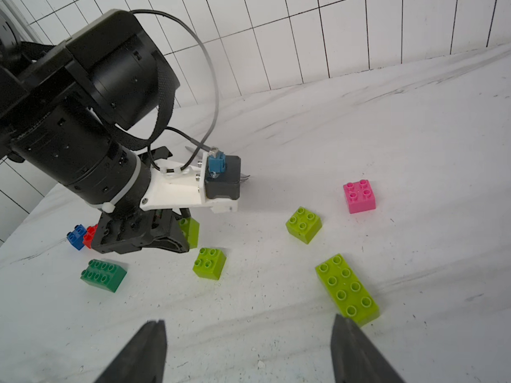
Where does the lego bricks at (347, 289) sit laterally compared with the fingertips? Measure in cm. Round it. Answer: Looks like 10 cm right.
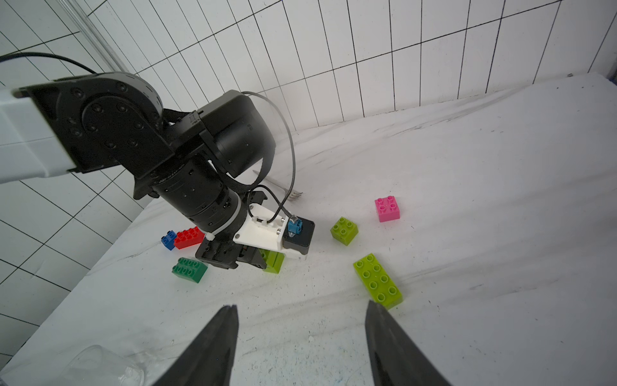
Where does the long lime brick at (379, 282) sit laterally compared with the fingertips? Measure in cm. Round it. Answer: Looks like 10 cm right.
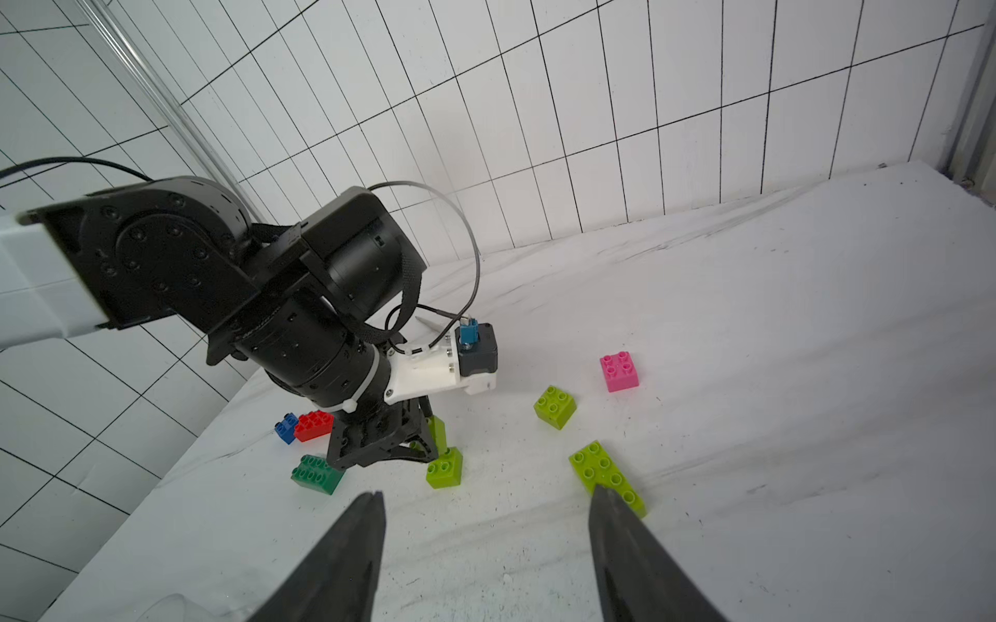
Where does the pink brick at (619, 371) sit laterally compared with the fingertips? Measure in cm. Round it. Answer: Looks like 14 cm right.
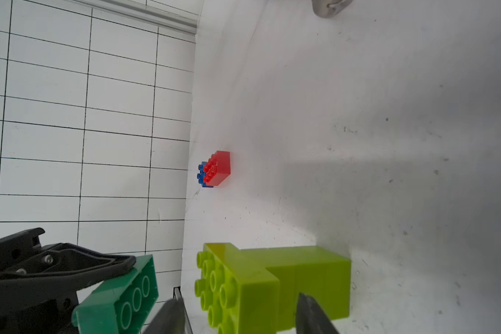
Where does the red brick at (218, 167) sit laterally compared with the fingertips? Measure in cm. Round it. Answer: Looks like 3 cm left.
